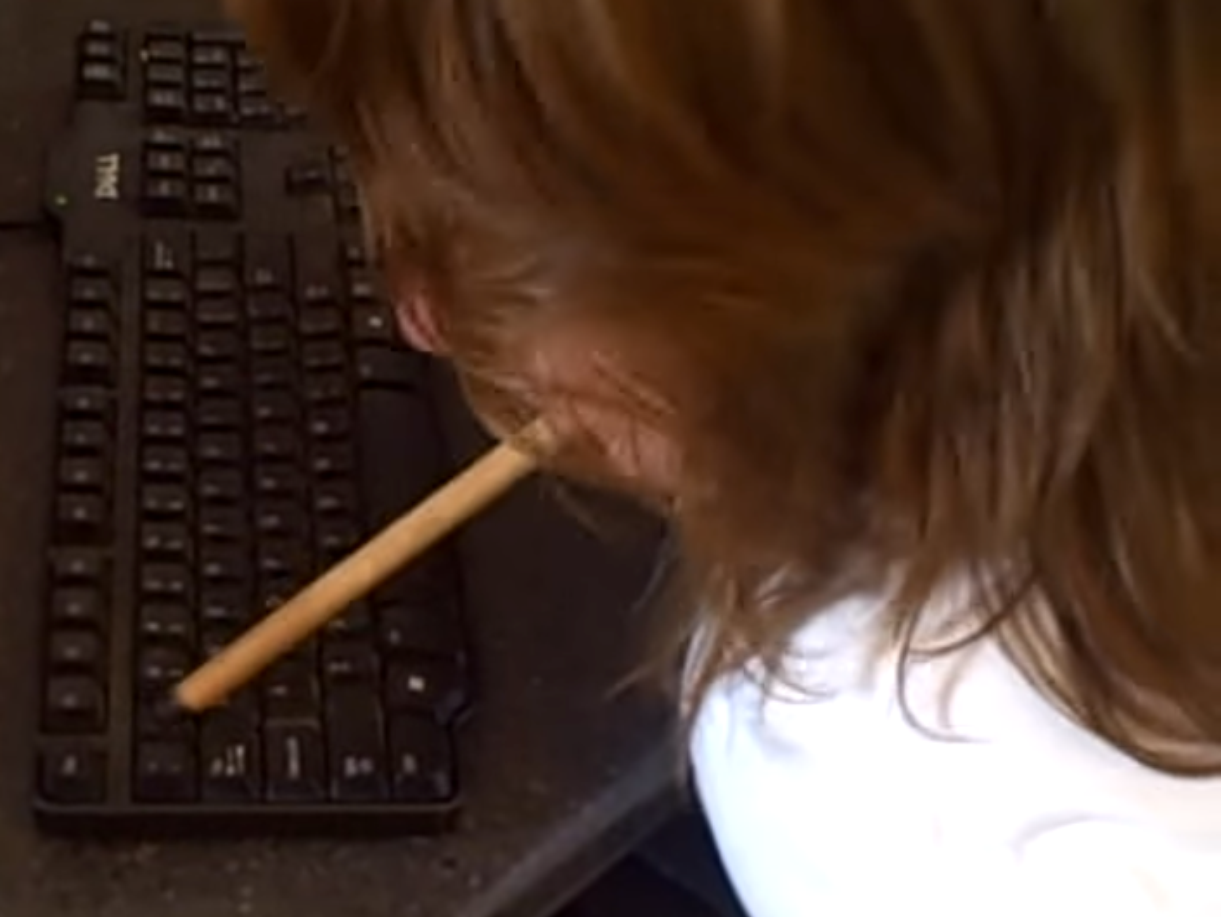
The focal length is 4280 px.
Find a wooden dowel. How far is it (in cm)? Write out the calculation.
Pixel: (360, 571)
Edges: (180, 706), (540, 436)
Size in pixels = √((540 − 180)² + (706 − 436)²) = 450 px
Actual size ≈ 18.0 cm
Distance from the camera = focal length × actual size / size in pixels = 4280 × 18.0 / 450 = 171.2 cm
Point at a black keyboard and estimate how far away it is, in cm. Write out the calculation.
Pixel: (227, 473)
Edges: (178, 30), (268, 833)
Size in pixels = √((268 − 178)² + (833 − 30)²) = 808 px
Actual size ≈ 33.7 cm
Distance from the camera = focal length × actual size / size in pixels = 4280 × 33.7 / 808 = 178.5 cm
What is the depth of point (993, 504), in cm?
142.2
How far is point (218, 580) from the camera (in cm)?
173.9
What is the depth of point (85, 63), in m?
2.01
